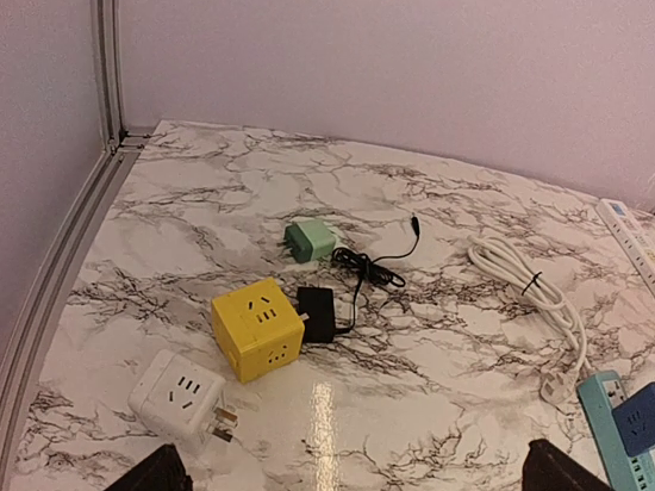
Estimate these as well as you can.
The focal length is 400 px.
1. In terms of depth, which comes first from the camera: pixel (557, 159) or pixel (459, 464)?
pixel (459, 464)
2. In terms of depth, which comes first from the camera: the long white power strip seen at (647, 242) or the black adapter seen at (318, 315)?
black adapter
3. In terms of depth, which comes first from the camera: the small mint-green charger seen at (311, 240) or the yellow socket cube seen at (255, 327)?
yellow socket cube
